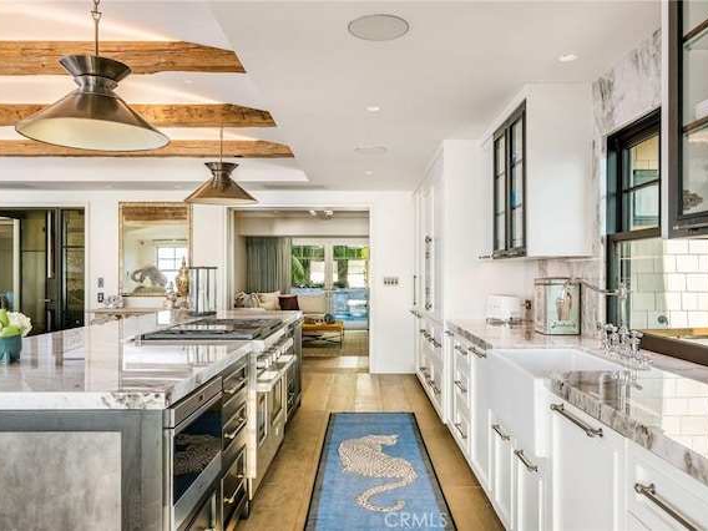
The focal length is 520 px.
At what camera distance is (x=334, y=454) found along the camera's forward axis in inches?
144

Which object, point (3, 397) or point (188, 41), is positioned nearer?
point (3, 397)

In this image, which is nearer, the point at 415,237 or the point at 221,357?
the point at 221,357

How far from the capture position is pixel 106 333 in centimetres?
294

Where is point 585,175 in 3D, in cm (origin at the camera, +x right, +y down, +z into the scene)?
(131, -51, 292)

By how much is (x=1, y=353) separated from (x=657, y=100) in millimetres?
2872

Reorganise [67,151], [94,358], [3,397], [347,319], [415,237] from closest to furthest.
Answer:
[3,397]
[94,358]
[67,151]
[415,237]
[347,319]

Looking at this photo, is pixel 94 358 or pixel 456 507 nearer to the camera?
pixel 94 358

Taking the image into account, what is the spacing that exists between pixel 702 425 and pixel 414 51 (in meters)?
1.95

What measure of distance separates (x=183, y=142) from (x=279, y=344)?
265cm

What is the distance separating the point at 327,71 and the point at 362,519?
7.63ft

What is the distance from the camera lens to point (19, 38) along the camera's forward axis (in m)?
3.12

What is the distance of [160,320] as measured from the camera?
149 inches

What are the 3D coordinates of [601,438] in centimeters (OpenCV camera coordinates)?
(68, 47, 142)

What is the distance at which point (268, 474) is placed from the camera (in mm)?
3351

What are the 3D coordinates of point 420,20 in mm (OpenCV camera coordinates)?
(276, -1011, 2149)

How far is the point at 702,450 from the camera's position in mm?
1011

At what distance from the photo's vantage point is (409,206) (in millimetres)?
6737

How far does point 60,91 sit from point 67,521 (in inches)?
148

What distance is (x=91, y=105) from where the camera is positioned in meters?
2.03

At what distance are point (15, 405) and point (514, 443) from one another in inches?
73.8

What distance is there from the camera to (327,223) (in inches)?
443

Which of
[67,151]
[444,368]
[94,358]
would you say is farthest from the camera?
[67,151]
